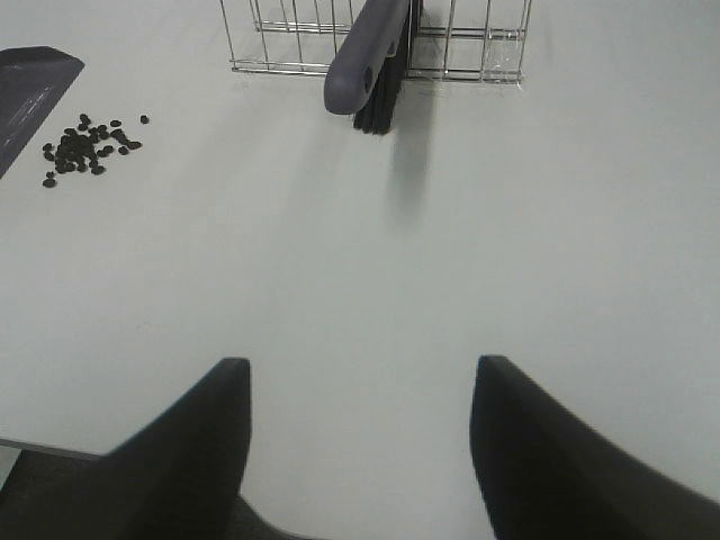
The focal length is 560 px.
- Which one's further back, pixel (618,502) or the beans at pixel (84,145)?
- the beans at pixel (84,145)
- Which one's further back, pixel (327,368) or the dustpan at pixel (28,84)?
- the dustpan at pixel (28,84)
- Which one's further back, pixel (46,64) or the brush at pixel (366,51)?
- pixel (46,64)
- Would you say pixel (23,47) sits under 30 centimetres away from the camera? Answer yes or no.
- no
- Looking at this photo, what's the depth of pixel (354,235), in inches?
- around 17.6 inches
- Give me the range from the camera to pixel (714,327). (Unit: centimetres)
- around 38.3 centimetres
